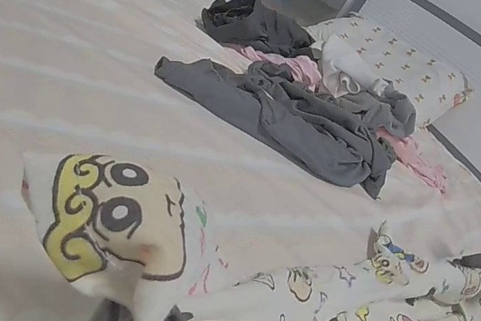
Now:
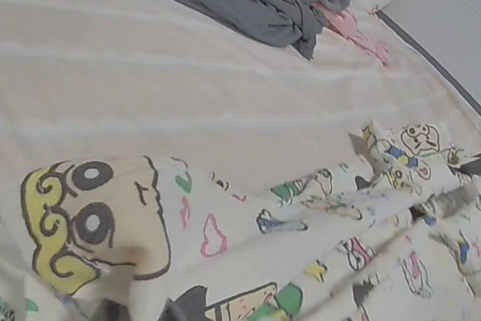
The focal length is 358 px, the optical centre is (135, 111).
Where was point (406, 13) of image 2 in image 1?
[456, 126]
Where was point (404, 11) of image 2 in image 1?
[454, 124]
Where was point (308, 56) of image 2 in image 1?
[375, 195]
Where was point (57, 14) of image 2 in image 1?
[122, 153]
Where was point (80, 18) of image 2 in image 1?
[146, 159]
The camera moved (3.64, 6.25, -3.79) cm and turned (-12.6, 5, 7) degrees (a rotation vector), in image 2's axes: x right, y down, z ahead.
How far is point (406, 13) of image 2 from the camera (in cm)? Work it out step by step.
Same point in image 1: (456, 126)
Lens distortion: too large to triangulate
Depth ≈ 124.5 cm
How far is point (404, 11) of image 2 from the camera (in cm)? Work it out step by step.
Same point in image 1: (454, 124)
Lens distortion: too large to triangulate
Depth ≈ 125.1 cm
